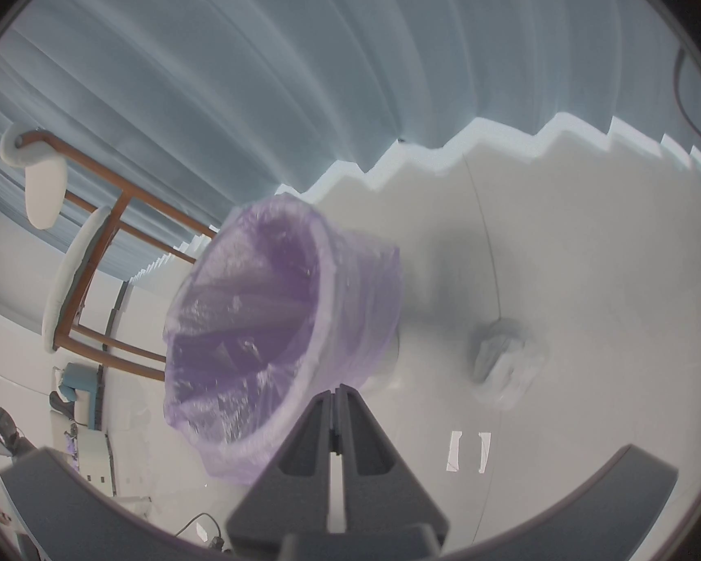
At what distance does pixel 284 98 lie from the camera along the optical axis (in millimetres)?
374

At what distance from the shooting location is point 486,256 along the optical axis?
11.90 inches

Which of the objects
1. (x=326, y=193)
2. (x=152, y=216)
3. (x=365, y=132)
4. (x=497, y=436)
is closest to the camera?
(x=497, y=436)

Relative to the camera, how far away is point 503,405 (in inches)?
8.12

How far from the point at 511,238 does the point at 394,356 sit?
10.48 inches

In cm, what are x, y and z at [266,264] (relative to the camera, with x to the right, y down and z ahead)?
(-8.5, -1.6, 20.5)

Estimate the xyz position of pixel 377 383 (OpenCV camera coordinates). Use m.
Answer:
(0.043, 0.158, 0.303)

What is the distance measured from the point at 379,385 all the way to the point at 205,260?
289mm

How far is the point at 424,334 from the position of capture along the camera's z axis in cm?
30.3

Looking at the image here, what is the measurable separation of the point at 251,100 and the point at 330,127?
0.18 m

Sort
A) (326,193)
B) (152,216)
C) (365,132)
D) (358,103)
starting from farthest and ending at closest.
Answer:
(152,216)
(326,193)
(365,132)
(358,103)

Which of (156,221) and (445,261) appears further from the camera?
(156,221)

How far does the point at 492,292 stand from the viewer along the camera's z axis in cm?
27.8

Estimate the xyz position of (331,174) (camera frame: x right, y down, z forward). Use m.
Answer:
(-0.052, -0.298, 0.554)

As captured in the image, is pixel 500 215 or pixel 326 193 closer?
pixel 500 215

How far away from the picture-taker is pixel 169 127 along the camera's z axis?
345 mm

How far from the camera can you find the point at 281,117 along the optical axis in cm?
39.9

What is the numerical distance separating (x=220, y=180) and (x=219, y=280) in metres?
0.49

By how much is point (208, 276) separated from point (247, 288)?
0.04 metres

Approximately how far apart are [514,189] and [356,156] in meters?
0.33

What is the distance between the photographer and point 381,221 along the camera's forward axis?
1.387ft

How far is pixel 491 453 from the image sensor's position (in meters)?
0.19
